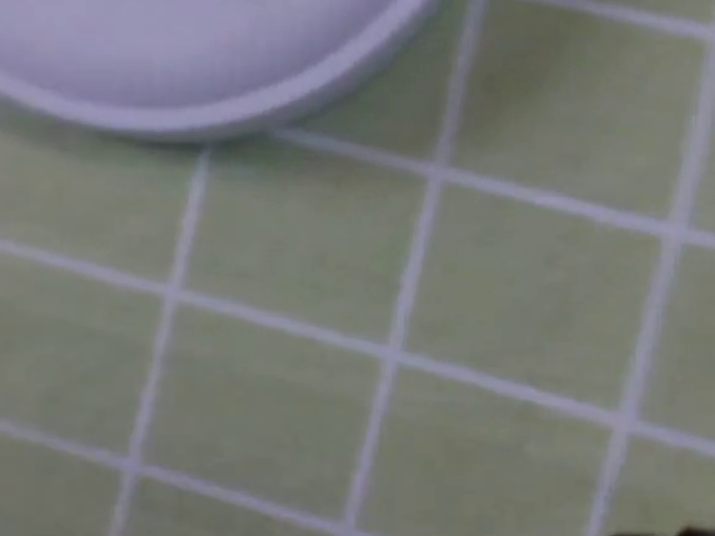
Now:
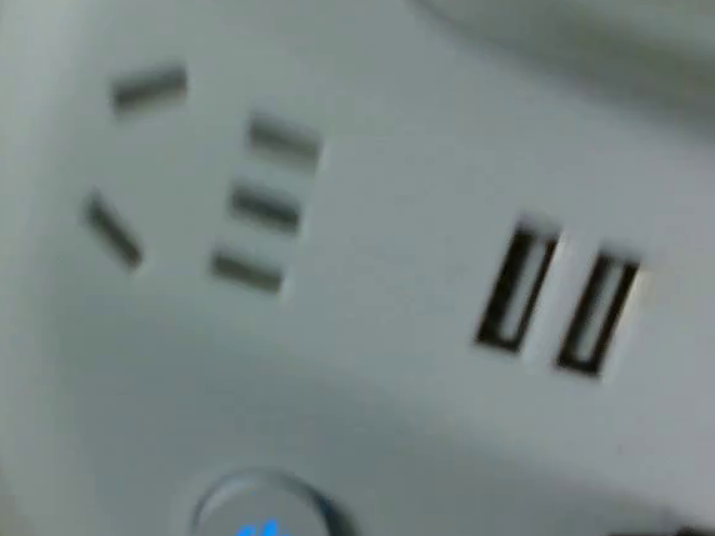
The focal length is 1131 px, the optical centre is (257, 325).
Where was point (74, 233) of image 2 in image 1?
out of view
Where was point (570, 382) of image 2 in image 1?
out of view
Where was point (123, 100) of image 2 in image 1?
out of view
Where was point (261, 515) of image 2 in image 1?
out of view
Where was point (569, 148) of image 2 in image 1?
out of view
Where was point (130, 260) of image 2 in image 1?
out of view
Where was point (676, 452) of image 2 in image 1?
out of view
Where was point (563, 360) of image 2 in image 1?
out of view
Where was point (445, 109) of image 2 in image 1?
out of view
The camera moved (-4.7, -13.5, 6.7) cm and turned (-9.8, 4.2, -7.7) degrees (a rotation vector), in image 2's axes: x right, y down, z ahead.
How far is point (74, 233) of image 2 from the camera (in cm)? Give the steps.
Match in image 1: out of view, so can't triangulate
Depth ≈ 11.4 cm
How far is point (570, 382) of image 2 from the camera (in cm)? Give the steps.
Match in image 1: out of view, so can't triangulate
Depth ≈ 11.3 cm
